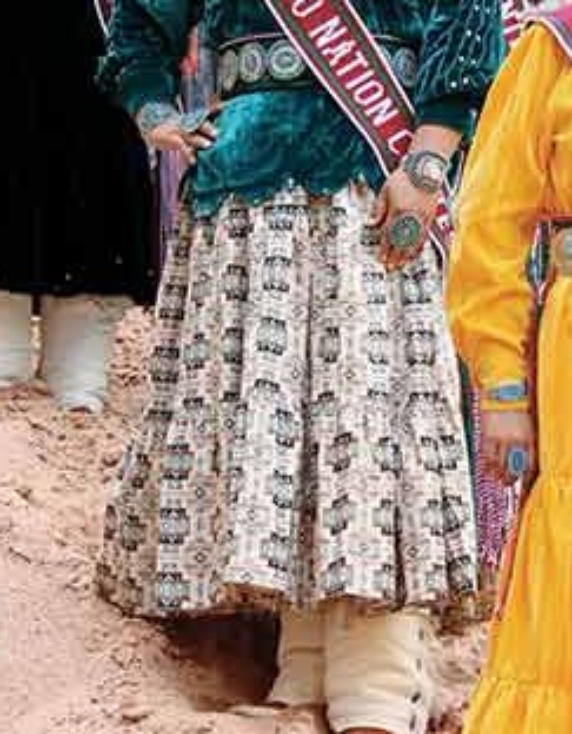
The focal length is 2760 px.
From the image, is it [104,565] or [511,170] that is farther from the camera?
[104,565]

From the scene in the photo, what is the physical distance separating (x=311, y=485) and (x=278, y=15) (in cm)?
78

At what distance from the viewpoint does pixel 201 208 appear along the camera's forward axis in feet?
15.4

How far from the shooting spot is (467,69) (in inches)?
177

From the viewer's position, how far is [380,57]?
15.0ft

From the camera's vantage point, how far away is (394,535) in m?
4.52

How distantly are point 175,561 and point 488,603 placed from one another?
737 mm

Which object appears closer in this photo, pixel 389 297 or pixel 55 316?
pixel 389 297

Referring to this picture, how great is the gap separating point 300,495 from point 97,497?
1.03 m

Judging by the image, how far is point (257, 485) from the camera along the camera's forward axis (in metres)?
4.48

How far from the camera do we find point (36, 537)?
5263 mm

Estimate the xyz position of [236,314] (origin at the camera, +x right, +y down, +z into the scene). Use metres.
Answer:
(-0.08, -0.09, 4.59)

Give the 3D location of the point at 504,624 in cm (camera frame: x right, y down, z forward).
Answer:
(33, 38, 412)

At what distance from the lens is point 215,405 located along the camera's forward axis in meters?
4.60

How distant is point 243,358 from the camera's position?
4.56m

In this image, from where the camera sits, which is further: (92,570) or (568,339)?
(92,570)

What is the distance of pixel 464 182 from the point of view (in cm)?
423

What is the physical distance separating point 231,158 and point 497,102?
61 cm

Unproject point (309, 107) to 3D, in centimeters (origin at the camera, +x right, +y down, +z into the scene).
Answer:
(4, -44, 461)

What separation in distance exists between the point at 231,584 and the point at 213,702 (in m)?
0.41

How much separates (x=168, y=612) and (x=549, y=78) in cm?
118
